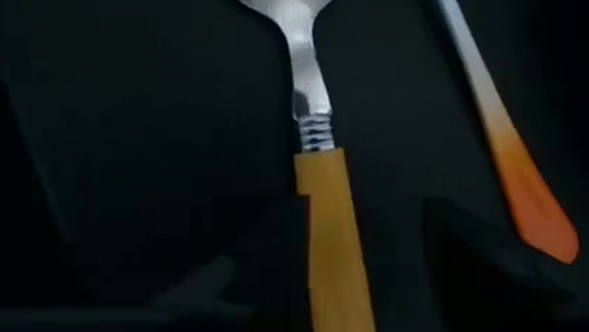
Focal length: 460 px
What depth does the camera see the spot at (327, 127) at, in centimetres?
About 12.9 cm from the camera.
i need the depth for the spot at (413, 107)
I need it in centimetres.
Its depth is about 13.7 cm.
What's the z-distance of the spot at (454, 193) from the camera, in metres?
I'd say 0.140 m.
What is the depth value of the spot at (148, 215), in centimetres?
That's 12.5 cm.
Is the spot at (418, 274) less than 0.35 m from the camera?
Yes
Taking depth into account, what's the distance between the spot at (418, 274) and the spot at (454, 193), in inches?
That's roughly 1.1 in.
